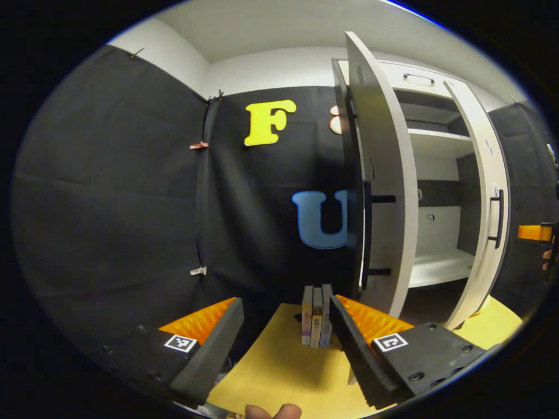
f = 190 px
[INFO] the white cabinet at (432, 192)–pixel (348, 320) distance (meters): 0.75
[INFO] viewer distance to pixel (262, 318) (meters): 0.93
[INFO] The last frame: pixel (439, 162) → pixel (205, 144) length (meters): 1.14
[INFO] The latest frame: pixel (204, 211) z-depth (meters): 0.89
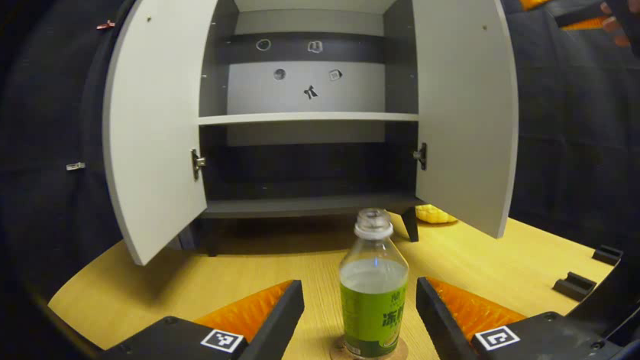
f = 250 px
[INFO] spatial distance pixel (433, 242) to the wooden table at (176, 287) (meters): 0.59
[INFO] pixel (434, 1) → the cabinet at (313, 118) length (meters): 0.39
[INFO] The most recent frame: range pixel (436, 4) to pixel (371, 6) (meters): 0.36
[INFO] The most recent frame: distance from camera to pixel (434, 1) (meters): 0.33
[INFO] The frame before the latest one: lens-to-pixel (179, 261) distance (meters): 0.72
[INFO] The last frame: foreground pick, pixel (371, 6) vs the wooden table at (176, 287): wooden table at (176, 287)
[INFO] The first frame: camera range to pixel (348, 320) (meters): 0.10
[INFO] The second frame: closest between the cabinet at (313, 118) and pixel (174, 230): pixel (174, 230)
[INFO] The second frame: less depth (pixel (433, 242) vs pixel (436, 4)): pixel (436, 4)
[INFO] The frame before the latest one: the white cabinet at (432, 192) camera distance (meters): 0.56
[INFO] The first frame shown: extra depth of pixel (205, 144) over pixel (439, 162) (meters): 0.36
